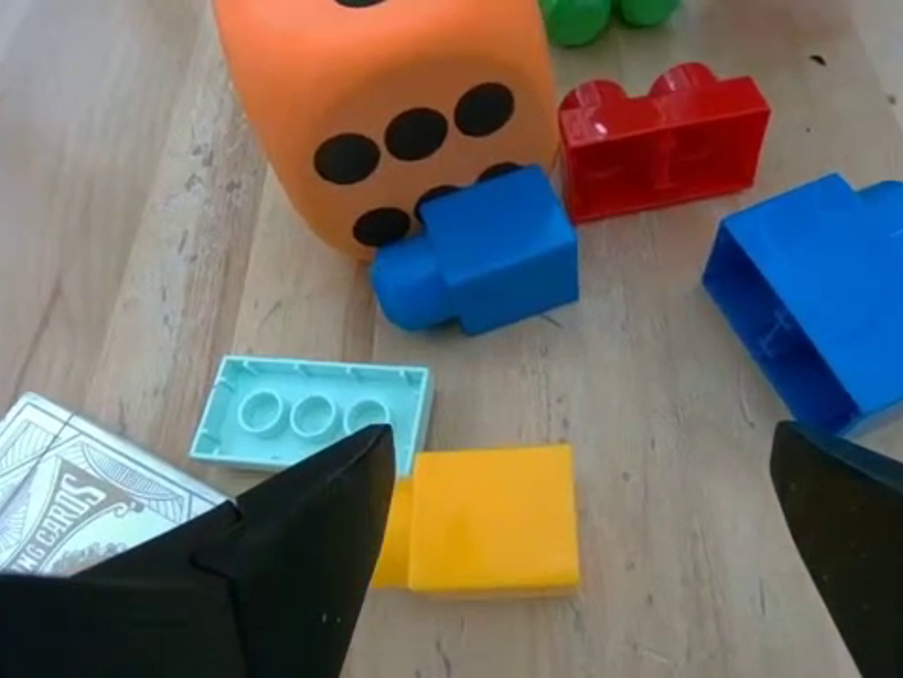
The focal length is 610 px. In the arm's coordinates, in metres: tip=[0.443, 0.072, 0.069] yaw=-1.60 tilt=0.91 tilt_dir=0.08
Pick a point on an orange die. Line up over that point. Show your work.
Orange die: pixel (396, 87)
Spot straight below the gripper: (591, 531)
Gap right in the picture ≈ -0.040 m
Gap up in the picture ≈ 0.086 m
Picture right, in the arm's axes = (cos(yaw), sin(yaw)) = (cos(-1.60), sin(-1.60)) = (-0.029, -1.000)
Picture up, in the arm's axes = (-sin(yaw), cos(yaw)) = (1.000, -0.029)
Move = gap right × picture right + gap up × picture up = -0.040 × (-0.029, -1.000) + 0.086 × (1.000, -0.029) = (0.087, 0.038) m
Goal = tip + move = (0.443, 0.072) + (0.087, 0.038) = (0.530, 0.110) m
Length of the move = √(0.087² + 0.038²) = 0.095 m
Already lined up (within 0.02 m)? 0.095 ≥ 0.02, so no
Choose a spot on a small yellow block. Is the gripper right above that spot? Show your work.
Small yellow block: pixel (491, 501)
Spot straight below the gripper: (591, 531)
Gap right in the picture ≈ -0.022 m
Gap up in the picture ≈ -0.001 m
Picture right, in the arm's axes = (cos(yaw), sin(yaw)) = (cos(-1.60), sin(-1.60)) = (-0.029, -1.000)
Picture up, in the arm's axes = (-sin(yaw), cos(yaw)) = (1.000, -0.029)
Move = gap right × picture right + gap up × picture up = -0.022 × (-0.029, -1.000) + (-0.001) × (1.000, -0.029) = (0.000, 0.022) m
Goal = tip + move = (0.443, 0.072) + (0.000, 0.022) = (0.443, 0.094) m
Length of the move = √(0.000² + 0.022²) = 0.022 m
Lined up (within 0.02 m)? 0.022 ≥ 0.02, so no
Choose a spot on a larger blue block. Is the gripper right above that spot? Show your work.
Larger blue block: pixel (864, 328)
Spot straight below the gripper: (591, 531)
Gap right in the picture ≈ 0.070 m
Gap up in the picture ≈ 0.039 m
Picture right, in the arm's axes = (cos(yaw), sin(yaw)) = (cos(-1.60), sin(-1.60)) = (-0.029, -1.000)
Picture up, in the arm's axes = (-sin(yaw), cos(yaw)) = (1.000, -0.029)
Move = gap right × picture right + gap up × picture up = 0.070 × (-0.029, -1.000) + 0.039 × (1.000, -0.029) = (0.037, -0.071) m
Goal = tip + move = (0.443, 0.072) + (0.037, -0.071) = (0.480, 0.001) m
Length of the move = √(0.037² + (-0.071)²) = 0.080 m
Lined up (within 0.02 m)? 0.080 ≥ 0.02, so no
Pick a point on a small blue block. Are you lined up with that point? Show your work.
Small blue block: pixel (286, 405)
Spot straight below the gripper: (591, 531)
Gap right in the picture ≈ -0.085 m
Gap up in the picture ≈ 0.034 m
Picture right, in the arm's axes = (cos(yaw), sin(yaw)) = (cos(-1.60), sin(-1.60)) = (-0.029, -1.000)
Picture up, in the arm's axes = (-sin(yaw), cos(yaw)) = (1.000, -0.029)
Move = gap right × picture right + gap up × picture up = -0.085 × (-0.029, -1.000) + 0.034 × (1.000, -0.029) = (0.036, 0.084) m
Goal = tip + move = (0.443, 0.072) + (0.036, 0.084) = (0.479, 0.156) m
Length of the move = √(0.036² + 0.084²) = 0.091 m
Lined up (within 0.02 m)? 0.091 ≥ 0.02, so no
